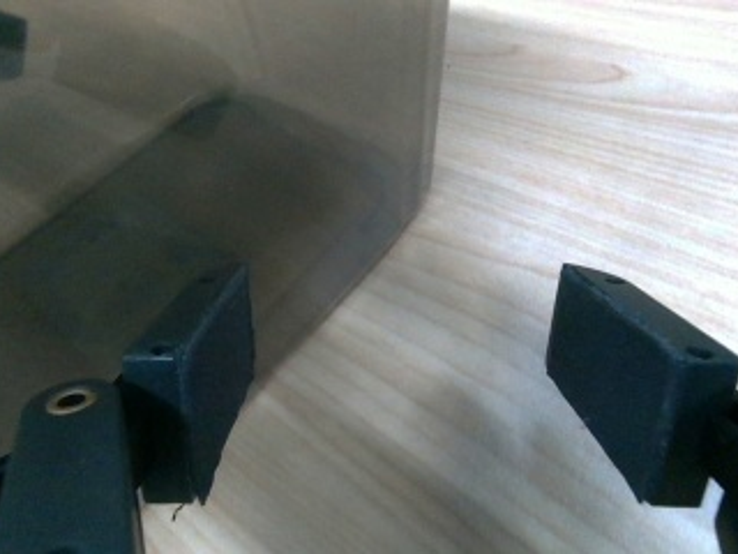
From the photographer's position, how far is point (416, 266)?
0.15m

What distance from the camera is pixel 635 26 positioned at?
204 mm

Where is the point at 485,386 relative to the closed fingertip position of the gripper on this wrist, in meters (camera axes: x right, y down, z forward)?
(0.025, 0.022, 0.017)

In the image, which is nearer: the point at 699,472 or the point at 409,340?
the point at 699,472

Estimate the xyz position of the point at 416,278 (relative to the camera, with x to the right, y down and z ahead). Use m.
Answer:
(0.014, 0.000, 0.152)

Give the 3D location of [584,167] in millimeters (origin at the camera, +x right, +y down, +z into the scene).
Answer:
(70, -36, 166)

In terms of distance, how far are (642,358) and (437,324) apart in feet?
0.23

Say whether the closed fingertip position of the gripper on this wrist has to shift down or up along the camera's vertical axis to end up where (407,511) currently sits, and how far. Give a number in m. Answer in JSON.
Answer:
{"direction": "down", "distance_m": 0.047}

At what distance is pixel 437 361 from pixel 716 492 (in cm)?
6.6

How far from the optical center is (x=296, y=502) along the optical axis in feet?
0.39

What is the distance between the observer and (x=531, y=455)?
0.388 feet

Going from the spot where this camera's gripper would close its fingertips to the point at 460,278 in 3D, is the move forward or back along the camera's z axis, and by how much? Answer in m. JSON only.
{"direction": "forward", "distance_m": 0.037}

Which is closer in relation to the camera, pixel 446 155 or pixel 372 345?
pixel 372 345

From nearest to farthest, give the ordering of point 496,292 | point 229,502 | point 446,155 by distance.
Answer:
point 229,502
point 496,292
point 446,155

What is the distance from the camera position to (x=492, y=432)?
0.12 m

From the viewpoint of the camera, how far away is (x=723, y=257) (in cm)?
14.0

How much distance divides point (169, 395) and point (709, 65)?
0.21 metres

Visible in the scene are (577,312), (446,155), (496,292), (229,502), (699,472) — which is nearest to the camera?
(699,472)

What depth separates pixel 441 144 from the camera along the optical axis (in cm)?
18.3

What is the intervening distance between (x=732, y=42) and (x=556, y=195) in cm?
10.1

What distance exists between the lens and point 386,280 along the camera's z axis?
152 millimetres

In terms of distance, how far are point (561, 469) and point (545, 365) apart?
26 millimetres

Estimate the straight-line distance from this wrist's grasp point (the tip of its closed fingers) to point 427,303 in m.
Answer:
0.04

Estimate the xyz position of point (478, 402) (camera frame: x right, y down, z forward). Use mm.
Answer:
(27, 32, 127)

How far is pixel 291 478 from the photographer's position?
123mm

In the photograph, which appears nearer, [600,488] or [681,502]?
[681,502]
